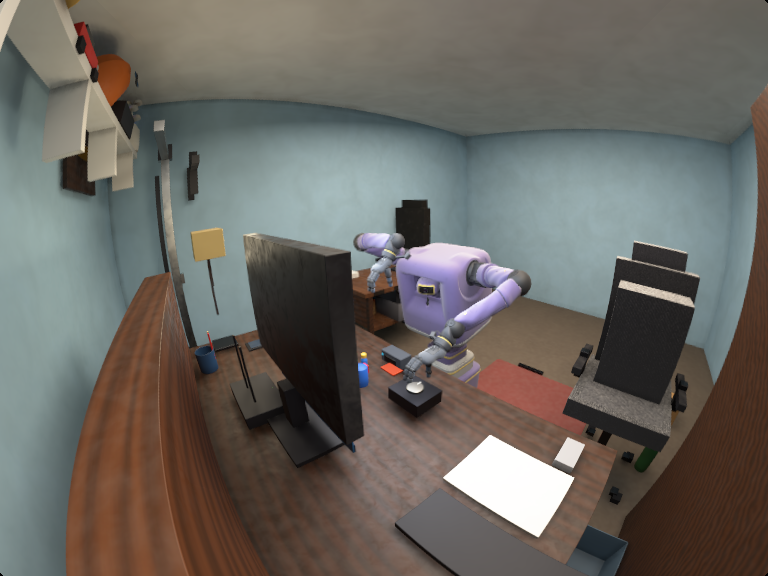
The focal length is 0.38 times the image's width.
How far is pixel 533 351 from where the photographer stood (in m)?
2.646

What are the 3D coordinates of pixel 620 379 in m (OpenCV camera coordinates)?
(1.195, 0.462, 1.059)

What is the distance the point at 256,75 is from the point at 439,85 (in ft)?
5.384

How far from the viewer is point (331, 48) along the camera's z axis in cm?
148.8

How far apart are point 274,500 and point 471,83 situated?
3067 millimetres

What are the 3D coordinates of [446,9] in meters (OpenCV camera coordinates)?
(0.344, -1.534, 1.030)

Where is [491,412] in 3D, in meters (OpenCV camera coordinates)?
(0.365, 0.423, 0.869)

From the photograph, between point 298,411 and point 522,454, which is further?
point 298,411

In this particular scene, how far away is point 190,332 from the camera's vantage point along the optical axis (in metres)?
2.024

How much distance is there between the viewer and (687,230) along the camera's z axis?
6.726ft

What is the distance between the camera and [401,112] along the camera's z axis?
3127 millimetres

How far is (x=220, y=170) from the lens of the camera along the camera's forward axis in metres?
2.233

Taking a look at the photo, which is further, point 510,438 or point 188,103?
point 188,103

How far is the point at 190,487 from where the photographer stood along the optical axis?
0.829 feet

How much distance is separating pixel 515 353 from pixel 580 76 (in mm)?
2650

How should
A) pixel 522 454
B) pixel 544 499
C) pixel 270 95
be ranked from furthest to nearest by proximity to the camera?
pixel 270 95 > pixel 522 454 > pixel 544 499

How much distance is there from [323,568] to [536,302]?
171.42 inches

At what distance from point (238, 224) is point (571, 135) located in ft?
14.053

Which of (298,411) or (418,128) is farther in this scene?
(418,128)

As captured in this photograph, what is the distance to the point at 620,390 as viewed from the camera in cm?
105.9

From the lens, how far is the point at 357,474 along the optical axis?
2.161 feet

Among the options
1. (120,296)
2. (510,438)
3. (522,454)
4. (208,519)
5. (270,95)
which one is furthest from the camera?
(270,95)

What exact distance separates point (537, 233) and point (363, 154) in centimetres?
272.3
